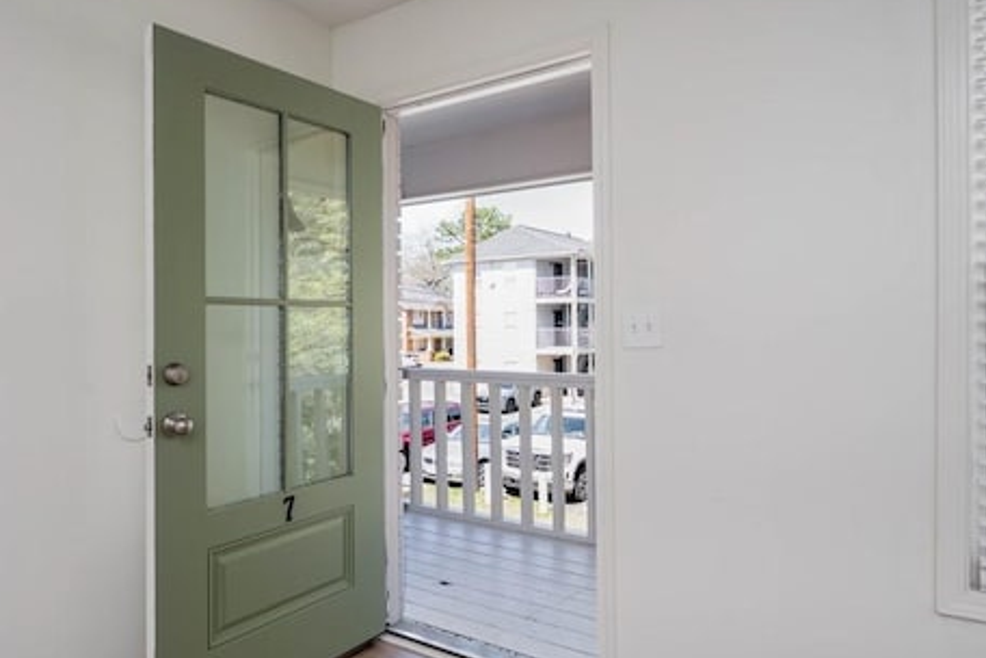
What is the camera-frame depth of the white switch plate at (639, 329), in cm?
201.4
